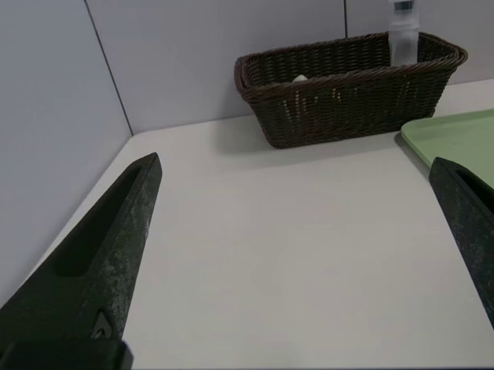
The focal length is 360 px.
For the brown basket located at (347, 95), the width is 25.7 cm.
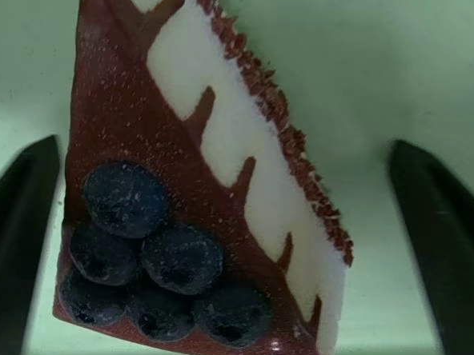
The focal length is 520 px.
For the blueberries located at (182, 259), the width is 1.5 cm.
